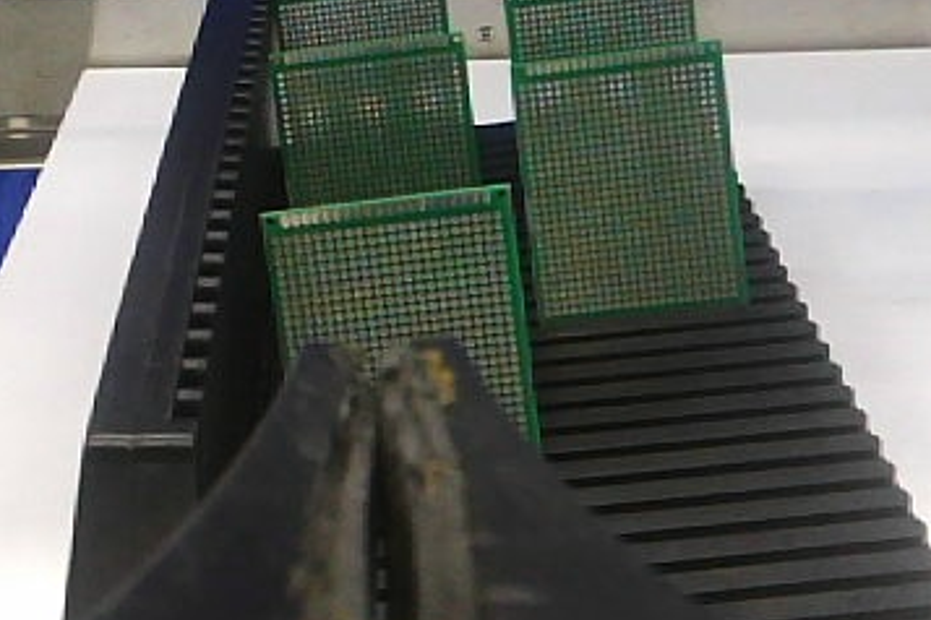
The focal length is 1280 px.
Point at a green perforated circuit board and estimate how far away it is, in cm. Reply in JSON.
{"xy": [374, 277], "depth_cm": 30.6}
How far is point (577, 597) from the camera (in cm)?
7.5
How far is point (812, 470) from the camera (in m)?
0.307
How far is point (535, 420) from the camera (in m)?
0.311
